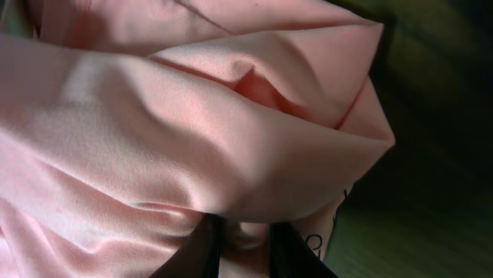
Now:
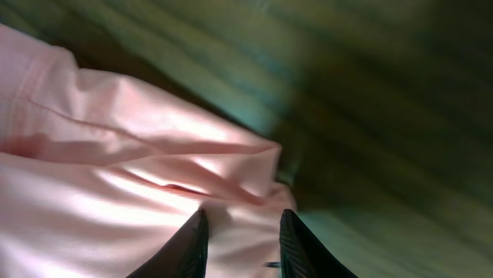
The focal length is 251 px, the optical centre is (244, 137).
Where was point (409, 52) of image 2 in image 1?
out of view
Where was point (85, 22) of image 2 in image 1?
out of view
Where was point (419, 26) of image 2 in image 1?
out of view
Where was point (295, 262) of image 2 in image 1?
on the gripper
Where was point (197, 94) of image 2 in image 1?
out of view
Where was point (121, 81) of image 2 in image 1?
out of view
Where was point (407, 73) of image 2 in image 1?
out of view
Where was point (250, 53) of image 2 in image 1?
out of view
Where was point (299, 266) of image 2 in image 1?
on the gripper
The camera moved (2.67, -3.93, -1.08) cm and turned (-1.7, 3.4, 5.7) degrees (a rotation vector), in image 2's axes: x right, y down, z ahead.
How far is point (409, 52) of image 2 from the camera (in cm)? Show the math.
Same point in image 1: out of view, so can't triangulate
Depth: about 8.0 cm
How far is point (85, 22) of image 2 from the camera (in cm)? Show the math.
Same point in image 1: out of view, so can't triangulate
Depth: about 10.2 cm
